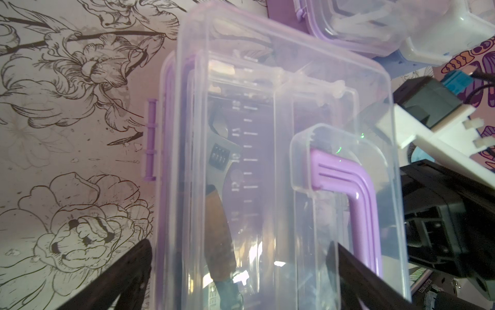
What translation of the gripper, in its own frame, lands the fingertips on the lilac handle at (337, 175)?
right 5.1 cm, then up 3.7 cm, then forward 1.4 cm
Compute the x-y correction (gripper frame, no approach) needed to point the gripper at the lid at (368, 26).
right 13.7 cm, then up 11.6 cm
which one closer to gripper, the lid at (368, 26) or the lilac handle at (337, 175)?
the lilac handle
